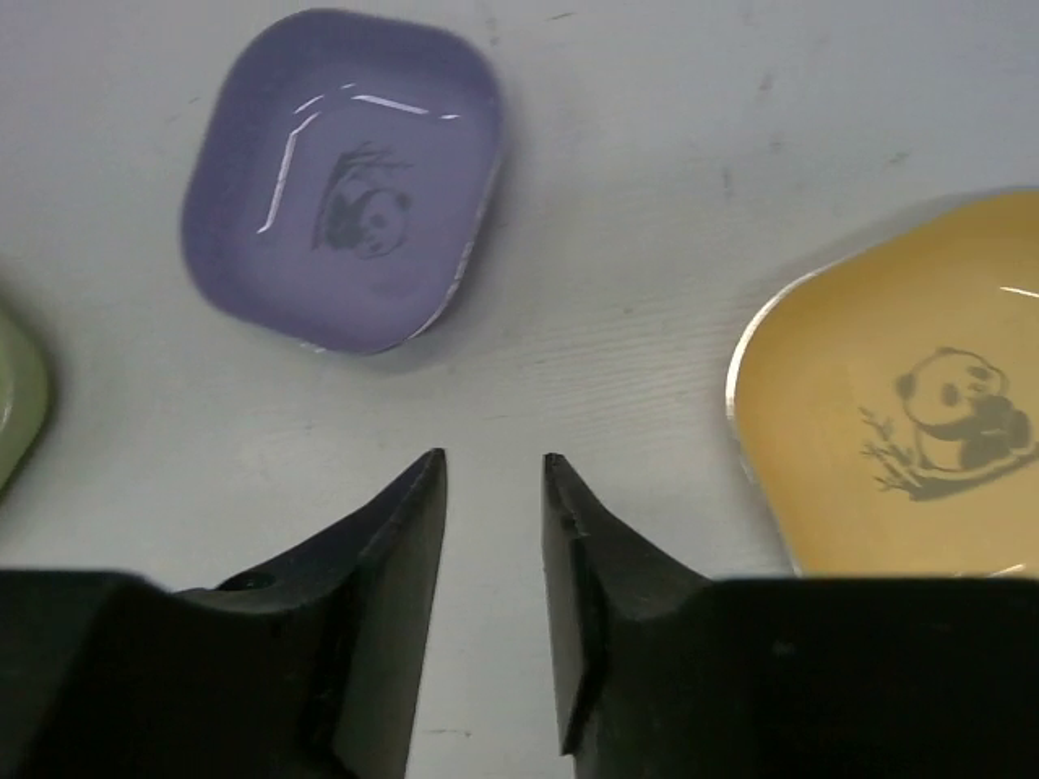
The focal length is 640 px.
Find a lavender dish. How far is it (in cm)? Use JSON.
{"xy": [344, 179], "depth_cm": 30.7}
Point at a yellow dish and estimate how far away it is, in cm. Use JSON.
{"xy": [909, 422], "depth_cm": 22.8}
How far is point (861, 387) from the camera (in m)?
0.230
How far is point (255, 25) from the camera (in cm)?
33.1
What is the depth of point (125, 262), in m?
0.343
